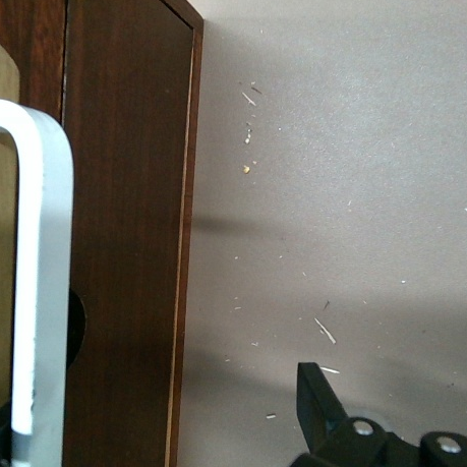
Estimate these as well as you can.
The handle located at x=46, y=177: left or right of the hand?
Left.
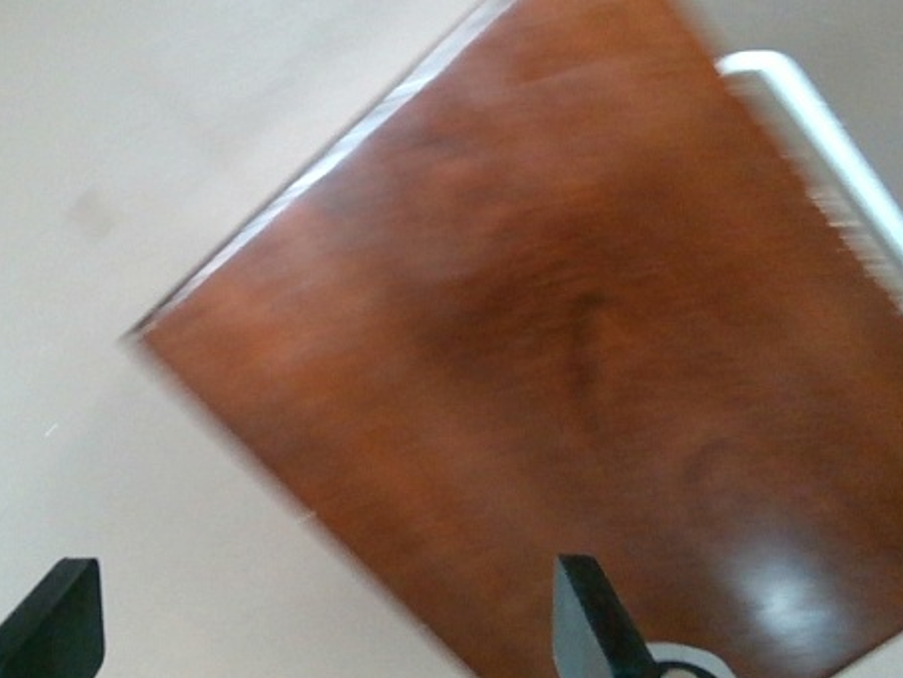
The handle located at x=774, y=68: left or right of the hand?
Right.
